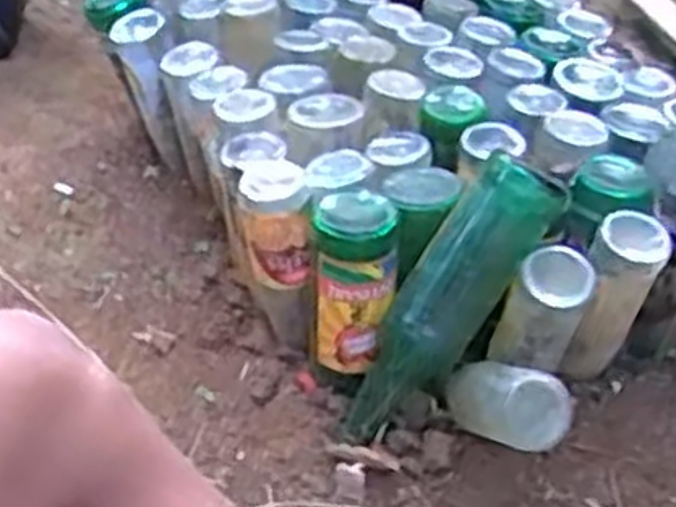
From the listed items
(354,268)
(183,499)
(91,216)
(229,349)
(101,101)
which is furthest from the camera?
(101,101)

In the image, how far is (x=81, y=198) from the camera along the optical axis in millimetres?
1223

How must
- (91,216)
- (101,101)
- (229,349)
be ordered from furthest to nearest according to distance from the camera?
(101,101)
(91,216)
(229,349)

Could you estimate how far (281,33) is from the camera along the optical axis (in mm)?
1112

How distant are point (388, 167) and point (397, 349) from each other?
0.532 ft

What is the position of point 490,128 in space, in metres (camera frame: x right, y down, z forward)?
(0.137, -0.112, 0.972)

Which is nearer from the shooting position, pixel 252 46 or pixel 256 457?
pixel 256 457

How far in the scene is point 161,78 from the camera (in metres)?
1.126

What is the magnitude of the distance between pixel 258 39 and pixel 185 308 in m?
0.288

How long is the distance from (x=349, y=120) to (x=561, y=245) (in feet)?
0.753

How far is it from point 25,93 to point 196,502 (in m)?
0.953

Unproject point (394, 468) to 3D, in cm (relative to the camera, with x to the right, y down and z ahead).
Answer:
(4.6, 17.6, 87.4)

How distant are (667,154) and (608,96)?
86 millimetres

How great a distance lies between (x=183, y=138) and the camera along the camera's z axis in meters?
1.137

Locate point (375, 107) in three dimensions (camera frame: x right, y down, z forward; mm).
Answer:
(37, -143, 1060)

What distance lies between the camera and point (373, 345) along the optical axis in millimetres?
896

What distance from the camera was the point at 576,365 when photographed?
3.116ft

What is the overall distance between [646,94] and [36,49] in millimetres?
852

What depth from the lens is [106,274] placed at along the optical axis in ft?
3.636

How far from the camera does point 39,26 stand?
156.3cm

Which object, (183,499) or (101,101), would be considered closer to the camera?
(183,499)

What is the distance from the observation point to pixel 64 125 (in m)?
1.342

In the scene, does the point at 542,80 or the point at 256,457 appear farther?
the point at 542,80
